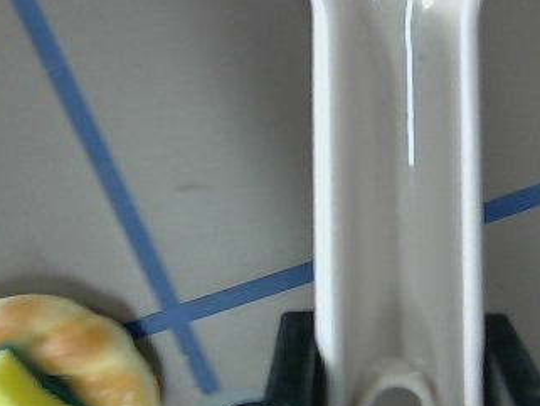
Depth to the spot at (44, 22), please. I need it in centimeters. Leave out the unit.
31.5

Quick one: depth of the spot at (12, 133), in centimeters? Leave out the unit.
32.4

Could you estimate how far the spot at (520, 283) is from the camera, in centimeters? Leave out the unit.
33.2

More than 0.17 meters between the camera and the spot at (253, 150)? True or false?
True.

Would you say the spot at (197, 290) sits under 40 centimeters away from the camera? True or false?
True.

